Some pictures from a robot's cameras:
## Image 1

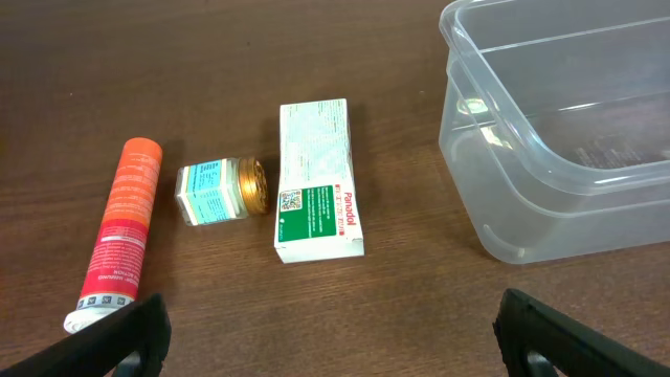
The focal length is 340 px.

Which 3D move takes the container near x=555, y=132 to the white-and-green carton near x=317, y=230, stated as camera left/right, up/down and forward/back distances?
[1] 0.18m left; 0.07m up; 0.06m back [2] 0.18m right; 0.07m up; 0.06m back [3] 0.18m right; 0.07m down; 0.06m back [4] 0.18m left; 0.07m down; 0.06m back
4
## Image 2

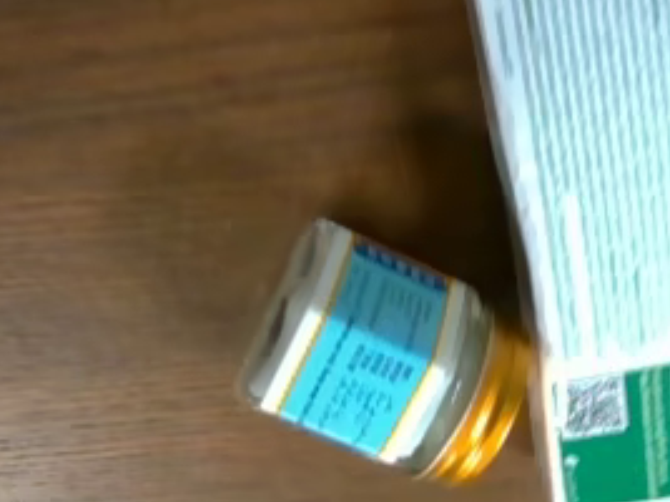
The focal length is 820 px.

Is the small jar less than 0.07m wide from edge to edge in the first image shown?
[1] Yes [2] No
1
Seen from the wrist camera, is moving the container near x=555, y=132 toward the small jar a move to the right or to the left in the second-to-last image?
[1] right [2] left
2
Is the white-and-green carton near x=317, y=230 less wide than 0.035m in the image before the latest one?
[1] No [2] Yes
1
